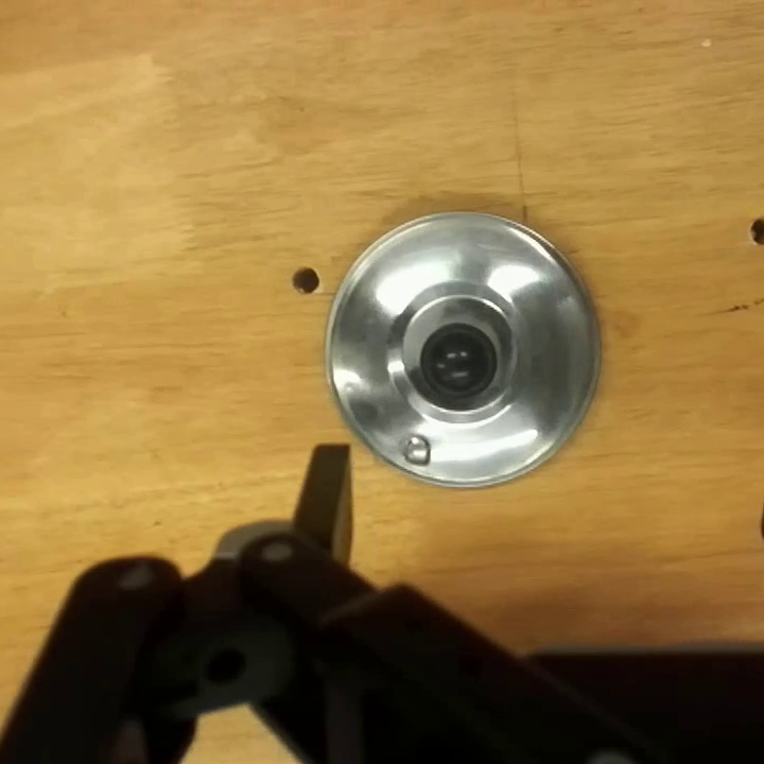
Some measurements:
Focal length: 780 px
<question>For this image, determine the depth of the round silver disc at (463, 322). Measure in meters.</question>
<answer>About 0.256 meters from the camera.</answer>
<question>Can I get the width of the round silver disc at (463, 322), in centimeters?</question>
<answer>About 9.5 centimeters across.</answer>
